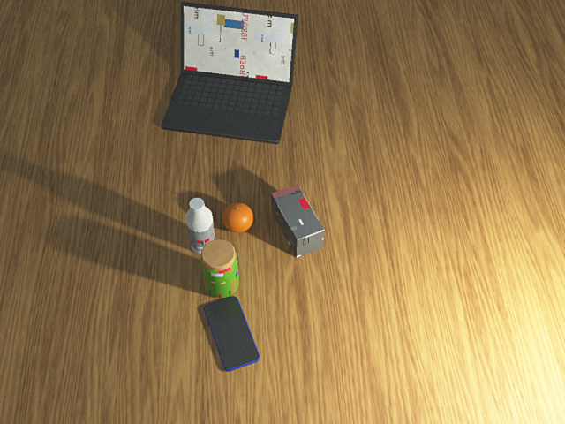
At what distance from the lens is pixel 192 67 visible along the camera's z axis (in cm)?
181.9

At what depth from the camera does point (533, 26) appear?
6.453ft

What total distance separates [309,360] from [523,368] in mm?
423

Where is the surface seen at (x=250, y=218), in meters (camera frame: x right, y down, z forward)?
(-0.071, 0.015, 1.511)

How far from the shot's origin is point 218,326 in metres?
1.40

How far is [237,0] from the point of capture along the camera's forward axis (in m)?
2.03

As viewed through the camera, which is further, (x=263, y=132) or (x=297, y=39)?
(x=297, y=39)

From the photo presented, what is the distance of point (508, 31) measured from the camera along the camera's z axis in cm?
195.3

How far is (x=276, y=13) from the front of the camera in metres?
1.71

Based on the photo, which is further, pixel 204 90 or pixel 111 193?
pixel 204 90

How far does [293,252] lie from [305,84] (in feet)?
1.74

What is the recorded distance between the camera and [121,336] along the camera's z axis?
1.39m

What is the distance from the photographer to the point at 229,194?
1.61 metres

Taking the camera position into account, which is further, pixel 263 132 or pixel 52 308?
pixel 263 132

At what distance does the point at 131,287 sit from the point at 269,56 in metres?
0.70

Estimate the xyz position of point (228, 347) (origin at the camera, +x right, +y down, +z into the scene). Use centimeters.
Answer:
(-10.9, 27.1, 137.1)

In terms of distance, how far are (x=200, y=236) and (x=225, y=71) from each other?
0.56 meters
